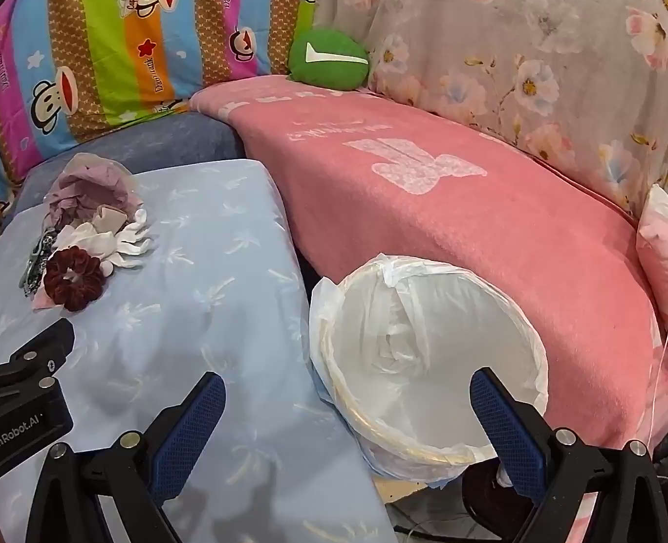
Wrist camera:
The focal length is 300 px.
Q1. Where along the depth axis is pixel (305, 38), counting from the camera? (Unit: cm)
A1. 101.4cm

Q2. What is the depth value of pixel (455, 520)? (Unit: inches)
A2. 26.0in

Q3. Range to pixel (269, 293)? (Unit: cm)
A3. 31.7cm

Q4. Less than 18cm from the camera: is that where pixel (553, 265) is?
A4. No

